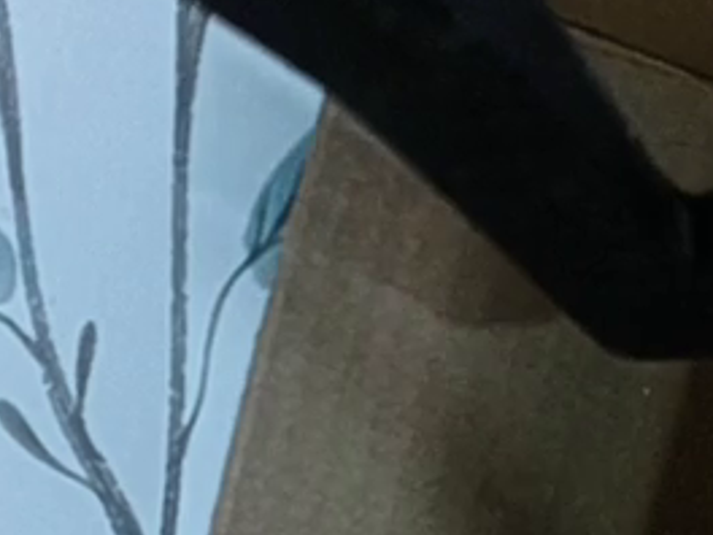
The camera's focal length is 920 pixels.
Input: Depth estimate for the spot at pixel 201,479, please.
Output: 3.5 in.
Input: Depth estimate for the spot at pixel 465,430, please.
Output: 3.5 in.
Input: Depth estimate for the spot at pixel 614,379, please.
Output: 3.6 in.
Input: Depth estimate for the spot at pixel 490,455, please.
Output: 3.5 in.
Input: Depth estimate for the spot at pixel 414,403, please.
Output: 3.5 in.
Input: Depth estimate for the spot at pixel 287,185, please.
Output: 3.6 in.
